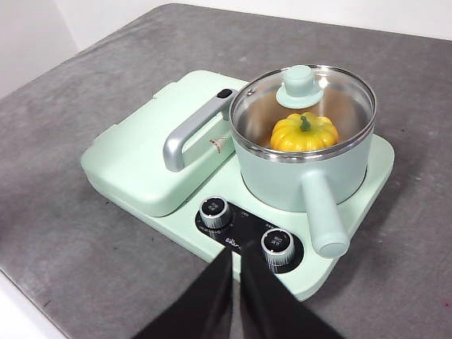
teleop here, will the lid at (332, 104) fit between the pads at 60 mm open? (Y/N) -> N.
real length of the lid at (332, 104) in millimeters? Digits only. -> 153
